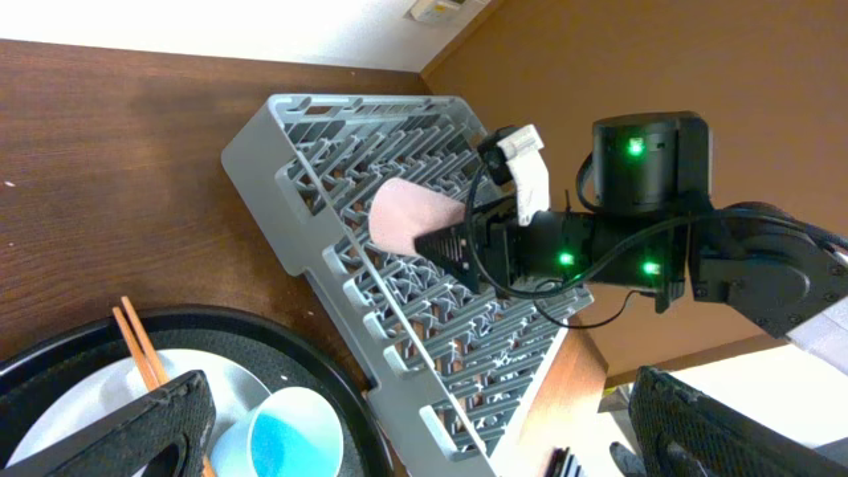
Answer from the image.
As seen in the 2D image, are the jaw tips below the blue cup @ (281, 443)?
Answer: no
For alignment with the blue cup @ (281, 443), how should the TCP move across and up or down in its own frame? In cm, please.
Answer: 11.8 centimeters to the left, 23.6 centimeters down
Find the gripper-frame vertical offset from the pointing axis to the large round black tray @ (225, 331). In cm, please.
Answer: 17.8 centimeters down
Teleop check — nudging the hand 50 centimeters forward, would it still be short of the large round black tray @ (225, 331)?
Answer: no
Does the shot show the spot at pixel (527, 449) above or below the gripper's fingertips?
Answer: below
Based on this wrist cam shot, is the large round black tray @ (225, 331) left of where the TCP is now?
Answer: yes
